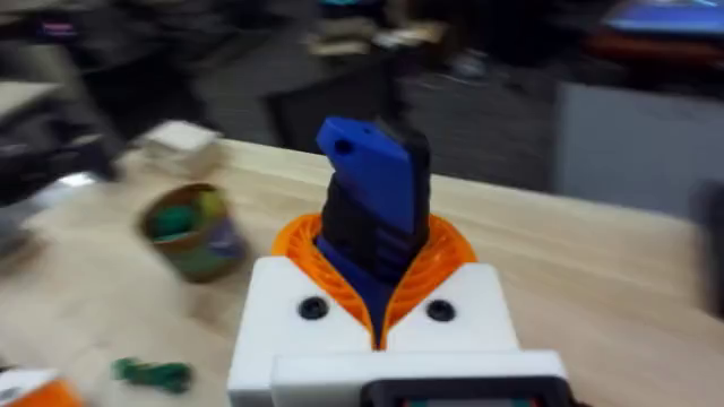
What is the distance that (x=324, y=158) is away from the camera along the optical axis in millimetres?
880

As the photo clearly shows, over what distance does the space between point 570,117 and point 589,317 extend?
1.13 metres

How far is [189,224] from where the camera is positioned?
2.120 feet

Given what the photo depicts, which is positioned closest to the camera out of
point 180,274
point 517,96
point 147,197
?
point 180,274

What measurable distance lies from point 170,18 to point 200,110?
8.158ft

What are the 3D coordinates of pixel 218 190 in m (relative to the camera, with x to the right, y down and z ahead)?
(-0.232, -0.011, 0.648)

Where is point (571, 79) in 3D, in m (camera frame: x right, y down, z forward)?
(1.331, -0.768, 2.687)

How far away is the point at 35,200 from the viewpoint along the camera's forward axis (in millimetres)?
951

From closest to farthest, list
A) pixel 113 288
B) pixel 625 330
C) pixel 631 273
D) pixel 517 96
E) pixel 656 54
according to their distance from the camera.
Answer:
pixel 625 330 → pixel 631 273 → pixel 113 288 → pixel 656 54 → pixel 517 96

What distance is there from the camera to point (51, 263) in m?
0.75

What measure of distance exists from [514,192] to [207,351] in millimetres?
521

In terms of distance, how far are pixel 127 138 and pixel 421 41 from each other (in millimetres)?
2174

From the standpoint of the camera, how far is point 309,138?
1291 millimetres

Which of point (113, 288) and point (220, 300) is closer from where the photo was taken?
point (220, 300)

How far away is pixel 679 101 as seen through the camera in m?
1.21

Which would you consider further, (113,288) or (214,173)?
(214,173)

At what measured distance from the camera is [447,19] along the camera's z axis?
3.18 metres

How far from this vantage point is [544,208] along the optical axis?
2.128 ft

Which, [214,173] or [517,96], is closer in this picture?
[214,173]

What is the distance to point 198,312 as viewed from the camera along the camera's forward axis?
597mm

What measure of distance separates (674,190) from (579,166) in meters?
0.29

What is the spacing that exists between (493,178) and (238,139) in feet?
5.72

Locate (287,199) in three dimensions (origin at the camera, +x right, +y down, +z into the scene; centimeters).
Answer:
(-15.0, 0.4, 78.5)
